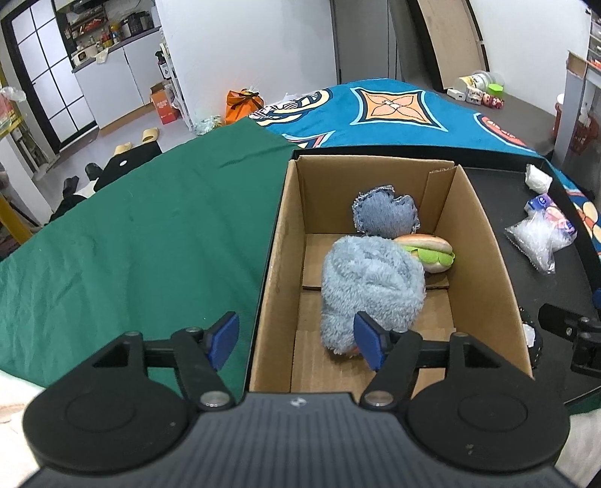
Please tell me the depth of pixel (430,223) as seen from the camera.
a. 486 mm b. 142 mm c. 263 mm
c

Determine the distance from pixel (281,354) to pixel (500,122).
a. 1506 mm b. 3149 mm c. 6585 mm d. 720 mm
d

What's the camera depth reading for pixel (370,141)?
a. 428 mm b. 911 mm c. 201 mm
a

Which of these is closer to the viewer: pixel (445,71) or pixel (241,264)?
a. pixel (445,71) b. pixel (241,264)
b

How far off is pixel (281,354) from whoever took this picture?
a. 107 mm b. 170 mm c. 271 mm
b

